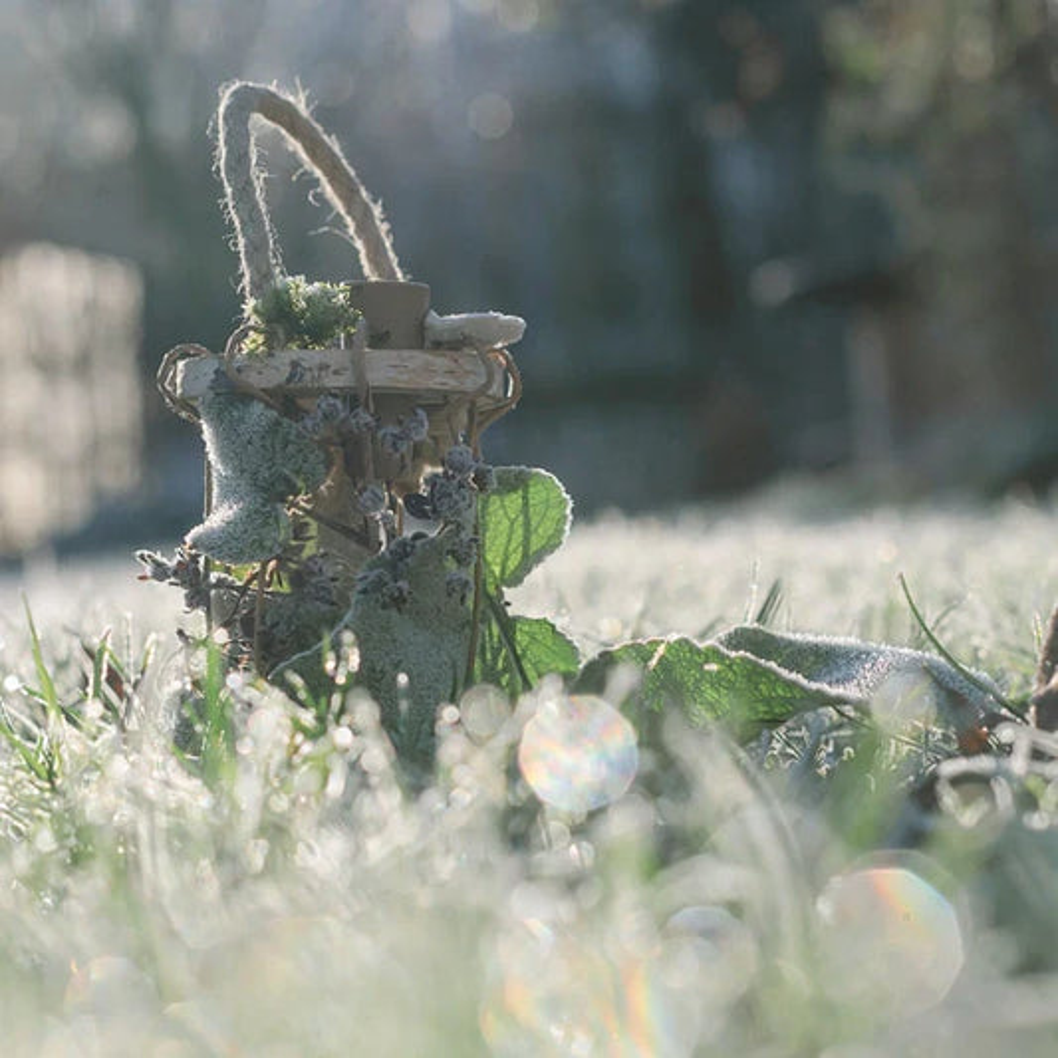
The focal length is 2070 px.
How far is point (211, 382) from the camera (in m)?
0.690
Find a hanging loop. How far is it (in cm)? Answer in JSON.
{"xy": [318, 161], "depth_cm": 74.7}
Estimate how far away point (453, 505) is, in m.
0.681
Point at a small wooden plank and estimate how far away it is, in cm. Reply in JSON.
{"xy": [342, 374], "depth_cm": 68.2}
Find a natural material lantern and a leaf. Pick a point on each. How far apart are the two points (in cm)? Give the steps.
Natural material lantern: at (322, 405), depth ~ 67.5 cm
Leaf: at (777, 677), depth ~ 63.7 cm
Gap in the image plane ~ 16.7 cm
Depth gap = 67.5 - 63.7 = 3.8 cm
Total distance = sqrt(gap in the image plane**2 + depth gap**2) = sqrt(16.7**2 + 3.8**2) = 17.1 cm
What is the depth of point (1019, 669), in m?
0.809
